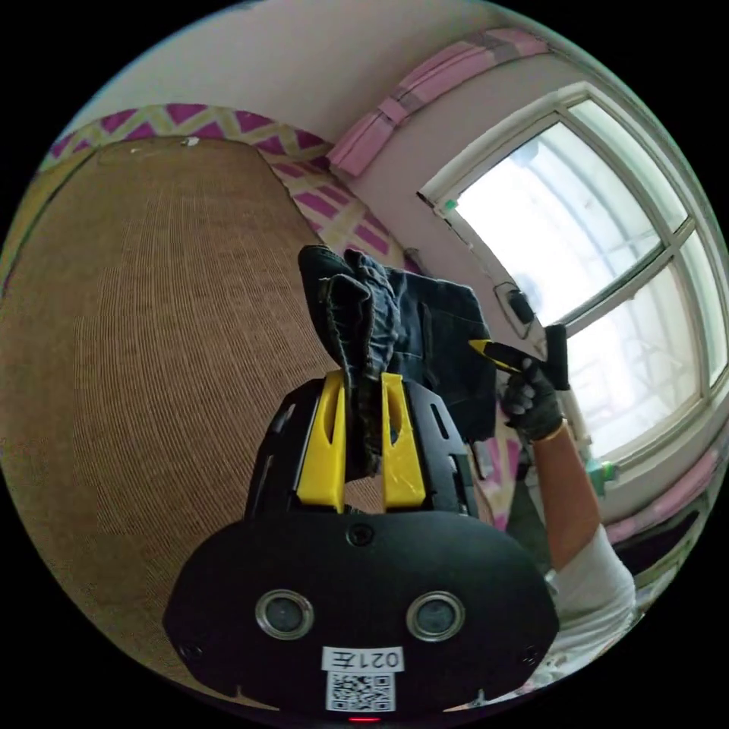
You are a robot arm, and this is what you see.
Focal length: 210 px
The camera is separated from the spot at (329, 213) by 0.639 m.
In the real scene, the spot at (516, 245) and the spot at (428, 220) are separated by 0.454 m, point to point.
The depth of the spot at (466, 218) is 0.863 m.
The segment joining the spot at (285, 455) and the spot at (466, 218) has a length of 1.239 m.
